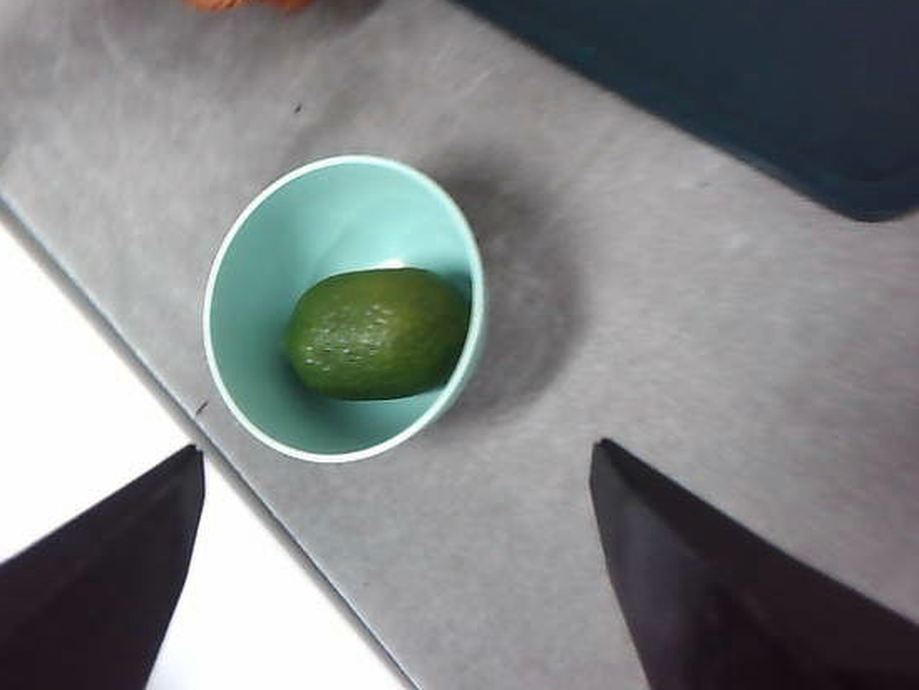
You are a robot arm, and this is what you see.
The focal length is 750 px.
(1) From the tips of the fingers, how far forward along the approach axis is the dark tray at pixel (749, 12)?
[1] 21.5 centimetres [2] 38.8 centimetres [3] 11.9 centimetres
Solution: [1]
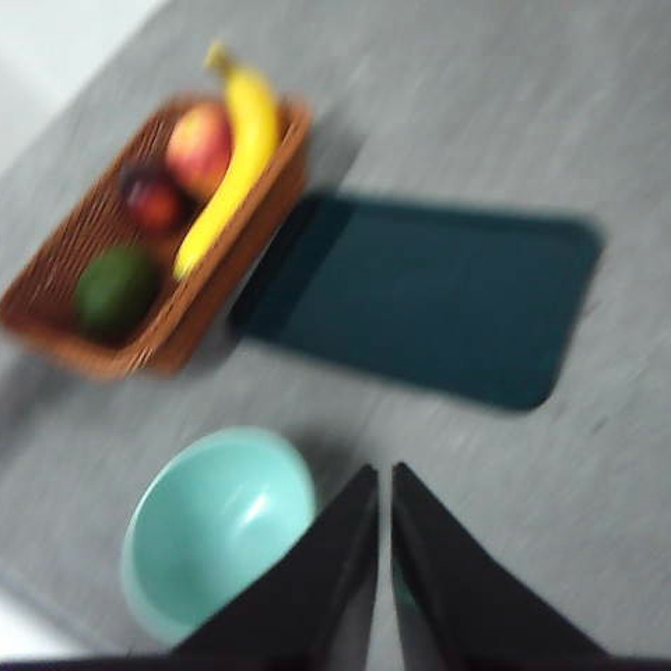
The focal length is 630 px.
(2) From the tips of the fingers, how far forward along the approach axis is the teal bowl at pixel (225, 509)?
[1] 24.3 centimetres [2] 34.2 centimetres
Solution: [1]
